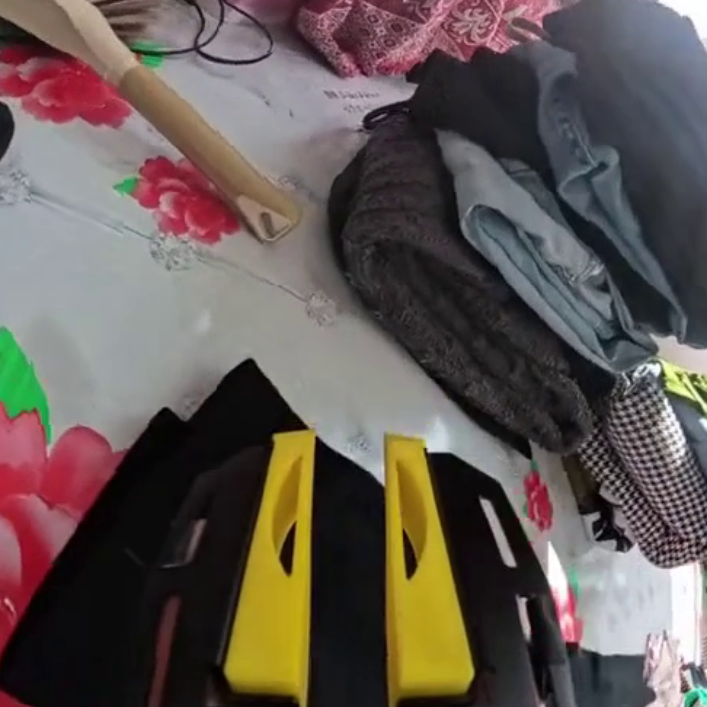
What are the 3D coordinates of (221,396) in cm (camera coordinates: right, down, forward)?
(-7.7, 2.3, 23.2)

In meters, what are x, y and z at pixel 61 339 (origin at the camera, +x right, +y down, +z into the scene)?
(-0.151, -0.014, 0.183)

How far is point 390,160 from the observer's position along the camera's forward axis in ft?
1.061

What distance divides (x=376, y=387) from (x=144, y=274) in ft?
0.620

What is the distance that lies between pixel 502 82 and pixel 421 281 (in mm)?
185

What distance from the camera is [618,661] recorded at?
0.427 meters

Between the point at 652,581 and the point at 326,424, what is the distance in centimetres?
101.3

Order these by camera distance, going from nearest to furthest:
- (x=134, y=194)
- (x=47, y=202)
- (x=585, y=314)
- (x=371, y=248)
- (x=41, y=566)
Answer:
1. (x=41, y=566)
2. (x=47, y=202)
3. (x=134, y=194)
4. (x=371, y=248)
5. (x=585, y=314)

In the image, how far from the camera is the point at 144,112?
0.812 ft

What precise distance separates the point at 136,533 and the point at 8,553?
0.064 m

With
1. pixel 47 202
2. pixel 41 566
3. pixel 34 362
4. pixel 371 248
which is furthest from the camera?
pixel 371 248

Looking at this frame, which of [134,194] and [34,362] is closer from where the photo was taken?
[34,362]

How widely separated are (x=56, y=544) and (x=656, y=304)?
0.522 metres

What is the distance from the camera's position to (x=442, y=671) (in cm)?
5.3

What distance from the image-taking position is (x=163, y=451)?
0.647ft

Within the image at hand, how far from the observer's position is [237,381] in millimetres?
241

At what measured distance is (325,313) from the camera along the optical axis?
0.320 meters

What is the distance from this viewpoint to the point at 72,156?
223mm

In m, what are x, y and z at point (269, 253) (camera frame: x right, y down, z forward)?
(-0.062, -0.076, 0.305)

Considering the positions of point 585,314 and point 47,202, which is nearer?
point 47,202

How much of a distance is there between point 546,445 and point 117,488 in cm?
42.4

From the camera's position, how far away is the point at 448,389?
398mm

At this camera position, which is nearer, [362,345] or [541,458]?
[362,345]
